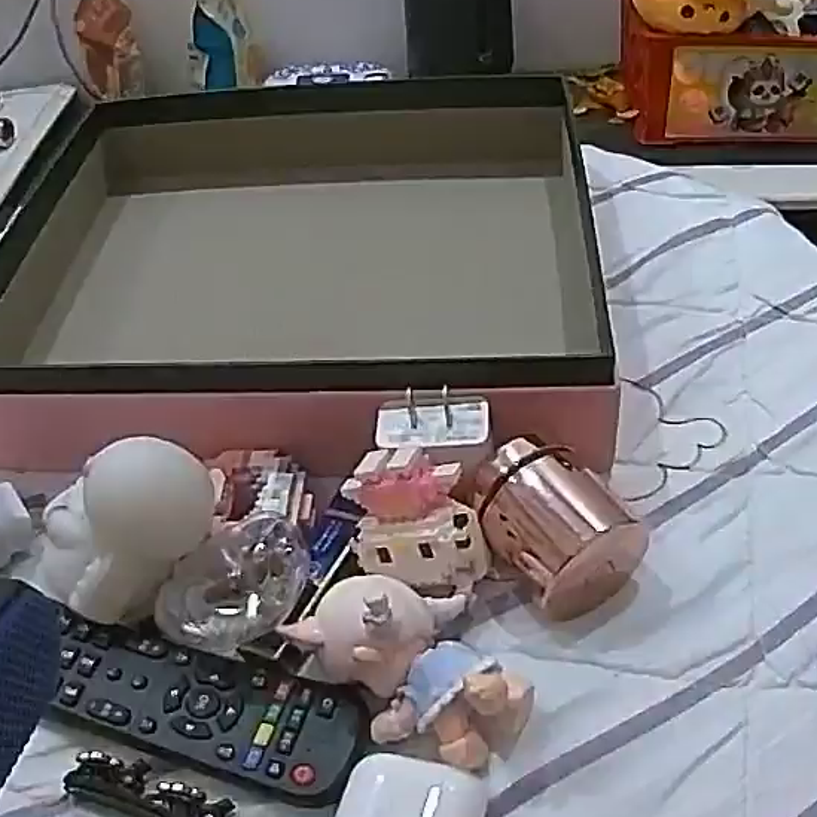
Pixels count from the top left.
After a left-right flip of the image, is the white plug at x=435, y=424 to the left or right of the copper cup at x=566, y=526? Right.
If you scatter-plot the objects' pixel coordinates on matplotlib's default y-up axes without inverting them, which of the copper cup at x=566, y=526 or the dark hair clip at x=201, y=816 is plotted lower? The copper cup.
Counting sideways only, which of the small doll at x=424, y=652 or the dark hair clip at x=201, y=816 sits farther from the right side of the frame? The dark hair clip.
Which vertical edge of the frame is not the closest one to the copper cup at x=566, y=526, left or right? Left.
